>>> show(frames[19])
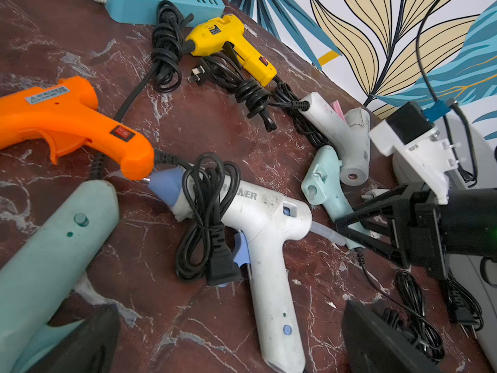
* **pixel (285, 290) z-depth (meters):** 0.212
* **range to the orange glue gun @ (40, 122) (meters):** 0.155
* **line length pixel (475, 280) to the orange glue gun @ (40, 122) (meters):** 0.553
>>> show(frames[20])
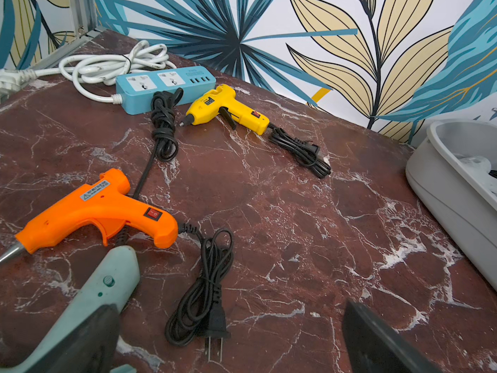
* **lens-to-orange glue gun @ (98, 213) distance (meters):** 0.214
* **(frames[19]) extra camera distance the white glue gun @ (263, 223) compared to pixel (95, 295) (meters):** 0.057
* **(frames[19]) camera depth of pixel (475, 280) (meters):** 0.377
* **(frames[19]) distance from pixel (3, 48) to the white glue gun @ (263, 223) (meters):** 0.264
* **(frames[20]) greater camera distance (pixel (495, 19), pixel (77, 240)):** pixel (495, 19)
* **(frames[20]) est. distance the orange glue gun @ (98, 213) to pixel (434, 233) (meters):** 0.486
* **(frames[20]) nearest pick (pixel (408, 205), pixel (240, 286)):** pixel (240, 286)
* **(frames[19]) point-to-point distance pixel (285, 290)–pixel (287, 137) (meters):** 0.205
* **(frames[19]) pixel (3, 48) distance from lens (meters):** 0.181
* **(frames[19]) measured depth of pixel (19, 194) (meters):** 0.154
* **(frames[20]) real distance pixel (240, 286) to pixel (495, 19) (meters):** 0.594
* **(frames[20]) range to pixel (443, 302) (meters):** 0.334
